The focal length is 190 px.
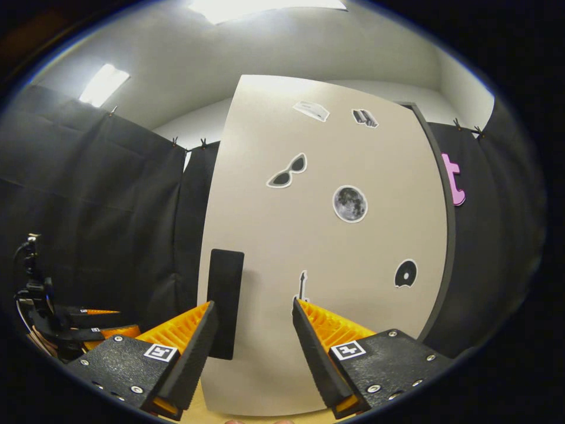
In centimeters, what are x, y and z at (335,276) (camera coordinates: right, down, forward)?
(7.2, 9.4, 22.7)

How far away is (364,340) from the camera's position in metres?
0.07

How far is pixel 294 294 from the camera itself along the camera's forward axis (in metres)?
0.22

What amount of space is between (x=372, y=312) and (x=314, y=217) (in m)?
0.18

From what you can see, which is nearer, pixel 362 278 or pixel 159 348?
pixel 159 348

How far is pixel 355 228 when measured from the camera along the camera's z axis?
0.779 feet

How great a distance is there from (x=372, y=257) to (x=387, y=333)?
0.17 m

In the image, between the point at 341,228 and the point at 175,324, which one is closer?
the point at 175,324

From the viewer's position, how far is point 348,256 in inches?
9.11

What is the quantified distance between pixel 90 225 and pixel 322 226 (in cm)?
86.0

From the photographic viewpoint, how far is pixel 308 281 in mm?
227

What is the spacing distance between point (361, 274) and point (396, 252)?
6.4 centimetres

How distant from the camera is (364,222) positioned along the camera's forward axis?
238 mm

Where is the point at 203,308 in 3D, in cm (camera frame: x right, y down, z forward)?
(-6.0, 8.8, 12.3)

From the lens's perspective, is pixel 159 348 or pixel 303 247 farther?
pixel 303 247

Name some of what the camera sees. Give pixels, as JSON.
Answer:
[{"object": "black handle", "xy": [225, 303]}]

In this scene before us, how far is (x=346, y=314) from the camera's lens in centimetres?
21.6

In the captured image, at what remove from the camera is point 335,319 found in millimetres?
103
